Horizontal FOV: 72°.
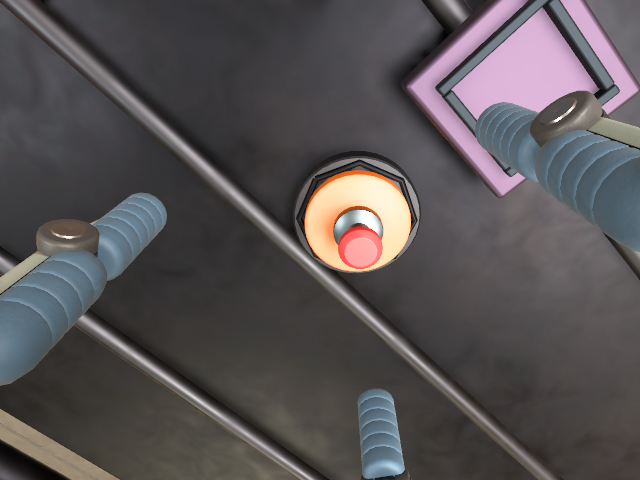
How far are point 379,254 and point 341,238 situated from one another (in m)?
0.033

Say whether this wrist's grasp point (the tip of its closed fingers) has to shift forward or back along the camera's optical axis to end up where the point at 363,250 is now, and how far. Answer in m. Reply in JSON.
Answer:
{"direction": "forward", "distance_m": 0.182}

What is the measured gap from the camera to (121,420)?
1.834ft

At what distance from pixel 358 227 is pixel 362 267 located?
0.033 m

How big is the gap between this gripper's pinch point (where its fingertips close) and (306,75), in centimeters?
25.5

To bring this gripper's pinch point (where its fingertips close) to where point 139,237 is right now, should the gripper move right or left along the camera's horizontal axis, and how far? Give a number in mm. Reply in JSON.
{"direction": "left", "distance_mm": 63}

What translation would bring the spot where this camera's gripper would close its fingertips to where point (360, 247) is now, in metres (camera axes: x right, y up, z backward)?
(0.025, 0.002, -0.181)

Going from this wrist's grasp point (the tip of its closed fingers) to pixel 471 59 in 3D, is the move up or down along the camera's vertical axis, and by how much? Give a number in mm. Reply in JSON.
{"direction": "up", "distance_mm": 138}

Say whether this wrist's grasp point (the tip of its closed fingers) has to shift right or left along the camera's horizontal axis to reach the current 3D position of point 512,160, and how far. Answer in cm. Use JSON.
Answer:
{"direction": "right", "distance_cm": 4.4}

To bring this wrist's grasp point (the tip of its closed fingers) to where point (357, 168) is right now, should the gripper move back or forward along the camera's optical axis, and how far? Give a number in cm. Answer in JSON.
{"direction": "forward", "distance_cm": 22.3}

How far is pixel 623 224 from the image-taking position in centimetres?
7.3

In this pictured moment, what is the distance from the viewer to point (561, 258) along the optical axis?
0.443m

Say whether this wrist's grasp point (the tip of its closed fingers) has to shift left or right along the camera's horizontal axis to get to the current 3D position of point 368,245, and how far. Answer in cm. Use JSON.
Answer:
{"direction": "right", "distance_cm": 3.2}

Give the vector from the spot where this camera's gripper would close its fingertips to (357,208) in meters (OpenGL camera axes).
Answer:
(0.025, 0.035, -0.209)

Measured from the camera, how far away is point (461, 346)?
49.4 cm

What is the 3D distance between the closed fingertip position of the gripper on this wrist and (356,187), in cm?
21.9

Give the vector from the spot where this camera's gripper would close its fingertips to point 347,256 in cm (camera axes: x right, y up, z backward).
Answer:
(1.5, -0.5, -18.5)

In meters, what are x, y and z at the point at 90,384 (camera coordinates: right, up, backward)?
(-0.278, -0.175, -0.534)

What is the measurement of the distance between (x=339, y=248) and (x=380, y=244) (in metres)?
0.033

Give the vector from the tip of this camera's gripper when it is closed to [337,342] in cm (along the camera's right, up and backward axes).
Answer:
(1.3, -10.8, -32.9)
